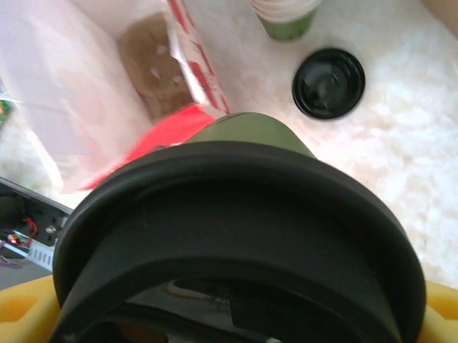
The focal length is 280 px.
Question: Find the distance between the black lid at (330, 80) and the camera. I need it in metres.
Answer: About 0.366 metres

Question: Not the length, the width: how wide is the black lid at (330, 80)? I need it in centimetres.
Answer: About 8.6 centimetres

